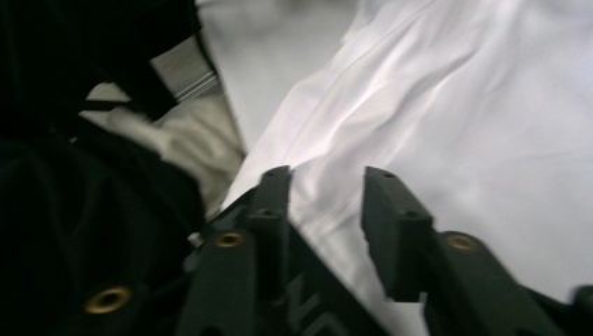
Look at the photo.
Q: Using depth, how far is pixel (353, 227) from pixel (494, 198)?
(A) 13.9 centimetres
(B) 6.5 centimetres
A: B
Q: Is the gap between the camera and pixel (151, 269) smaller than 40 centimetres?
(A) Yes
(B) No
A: A
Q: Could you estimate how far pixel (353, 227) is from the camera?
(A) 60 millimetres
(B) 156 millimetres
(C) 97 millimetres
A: B
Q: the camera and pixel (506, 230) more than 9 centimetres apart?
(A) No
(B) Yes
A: B
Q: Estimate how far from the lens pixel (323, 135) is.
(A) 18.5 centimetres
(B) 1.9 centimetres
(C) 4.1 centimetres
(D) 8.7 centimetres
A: A
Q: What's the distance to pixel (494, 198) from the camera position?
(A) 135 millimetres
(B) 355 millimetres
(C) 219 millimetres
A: A
